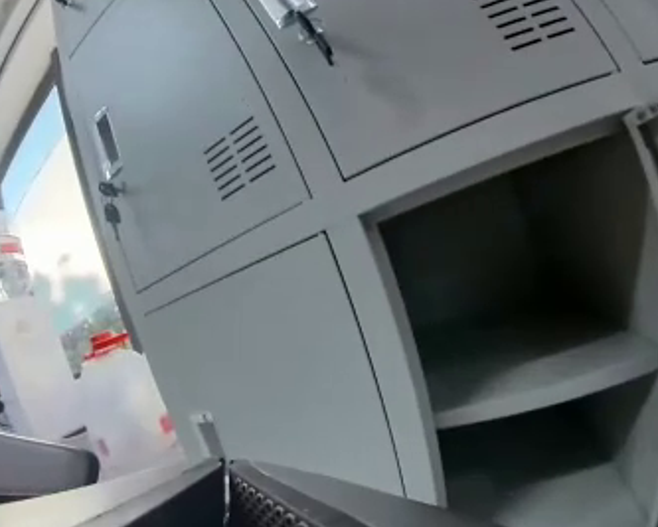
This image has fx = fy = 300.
- Tell me whether the point at column 133, row 308 is closer to the camera than the point at column 330, row 338.
a. No b. Yes
- a
- Tell me the distance from the viewpoint to the point at column 491, row 464.
a. 89.5 cm b. 42.8 cm c. 187.3 cm
- b
- What depth would a depth sensor at the camera report for the point at column 354, row 188?
a. 15.1 cm b. 26.0 cm
- b
- Give me the direct distance from the point at column 238, row 381 to the point at column 354, row 188.
a. 49.8 cm b. 34.0 cm c. 23.2 cm d. 72.9 cm
- c
- State how much farther from the camera the point at column 119, row 405 is than the point at column 238, row 381.
a. 65.6 cm b. 28.7 cm c. 43.4 cm
- b
- What's the distance from my viewpoint to the point at column 400, row 350?
a. 52.8 cm b. 12.4 cm c. 108.9 cm d. 25.6 cm
- d
- The point at column 491, row 464 and the point at column 330, row 338: distance?
a. 40.7 cm b. 112.1 cm c. 80.0 cm d. 57.0 cm
- a
